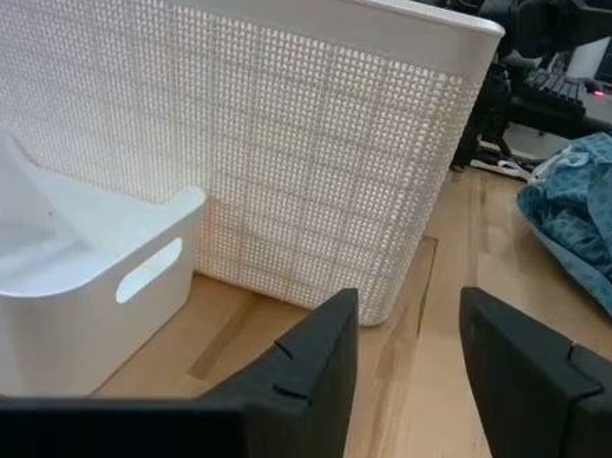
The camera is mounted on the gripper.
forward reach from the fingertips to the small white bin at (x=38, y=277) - 18.3 centimeters
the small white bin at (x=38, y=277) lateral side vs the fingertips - Left
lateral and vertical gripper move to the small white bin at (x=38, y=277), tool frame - Left 24.6 centimeters and down 8.5 centimeters
